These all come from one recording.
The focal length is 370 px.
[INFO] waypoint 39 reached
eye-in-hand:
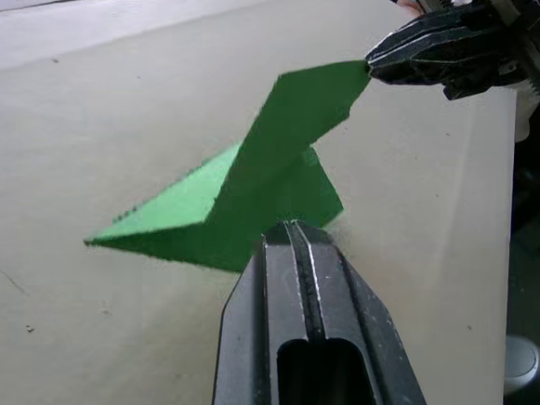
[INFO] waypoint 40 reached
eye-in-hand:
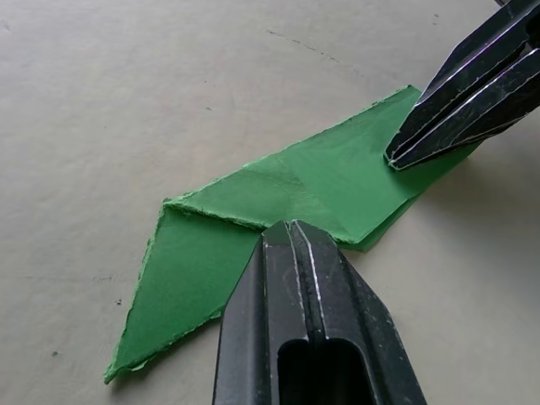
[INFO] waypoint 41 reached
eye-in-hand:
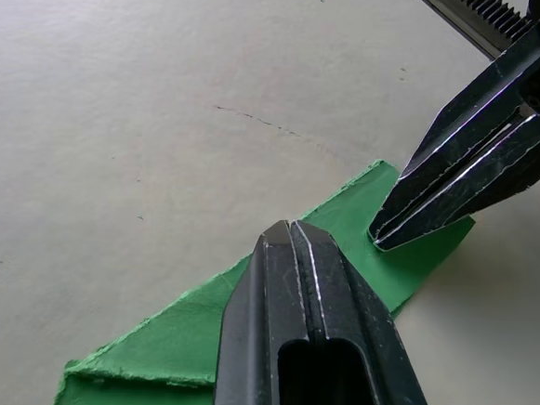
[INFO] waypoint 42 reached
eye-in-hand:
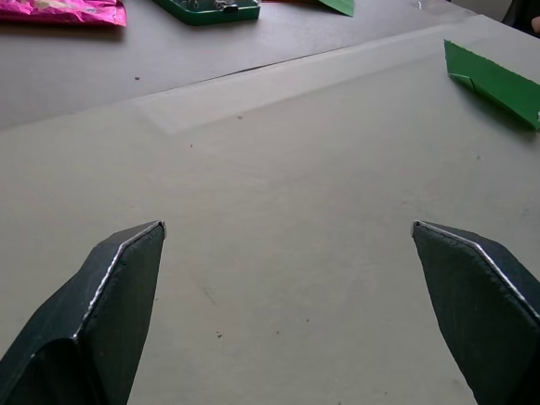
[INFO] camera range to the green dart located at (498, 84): 376 millimetres.
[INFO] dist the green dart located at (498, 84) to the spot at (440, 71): 64 millimetres.
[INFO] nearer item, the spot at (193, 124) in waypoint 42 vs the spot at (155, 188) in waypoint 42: The spot at (155, 188) in waypoint 42.
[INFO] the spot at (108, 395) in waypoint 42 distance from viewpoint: 63 millimetres.
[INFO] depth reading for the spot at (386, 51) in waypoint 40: 166 millimetres.
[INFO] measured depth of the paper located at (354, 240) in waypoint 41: 111 millimetres.
